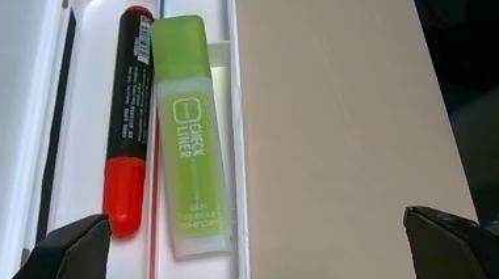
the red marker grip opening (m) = 0.017
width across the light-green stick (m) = 0.026
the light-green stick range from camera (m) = 0.226
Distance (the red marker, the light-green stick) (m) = 0.027
